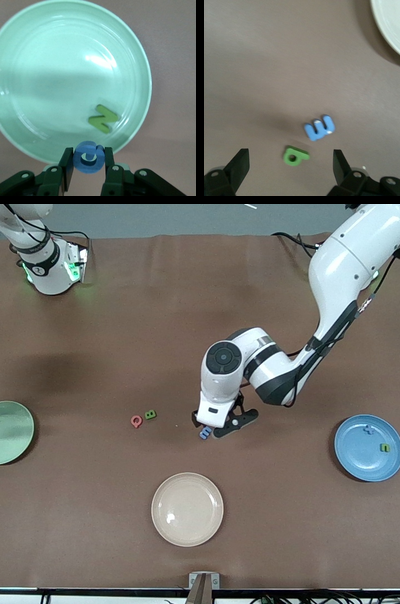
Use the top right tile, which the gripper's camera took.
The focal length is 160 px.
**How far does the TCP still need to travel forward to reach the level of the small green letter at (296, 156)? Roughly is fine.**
5 cm

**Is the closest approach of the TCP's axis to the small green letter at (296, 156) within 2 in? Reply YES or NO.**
YES

